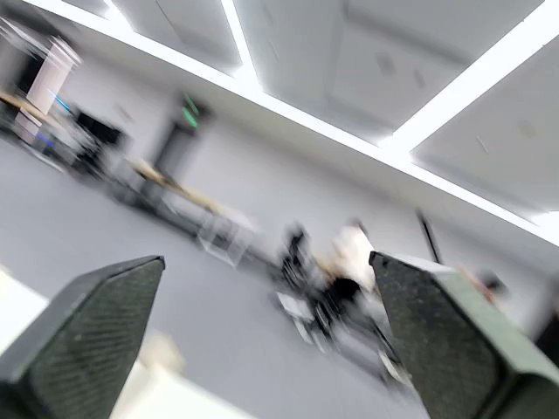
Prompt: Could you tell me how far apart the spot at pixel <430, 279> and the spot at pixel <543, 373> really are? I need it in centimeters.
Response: Just about 2.7 cm.

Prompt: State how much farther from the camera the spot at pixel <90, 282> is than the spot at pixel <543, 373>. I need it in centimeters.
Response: 2.2 cm more distance.

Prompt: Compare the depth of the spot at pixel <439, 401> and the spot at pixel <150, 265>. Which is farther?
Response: The spot at pixel <150, 265> is farther.

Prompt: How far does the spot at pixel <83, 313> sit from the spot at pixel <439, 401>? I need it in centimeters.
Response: Straight line: 8.4 cm.

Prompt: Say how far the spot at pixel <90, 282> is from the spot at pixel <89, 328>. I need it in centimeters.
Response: The distance is about 1.1 cm.

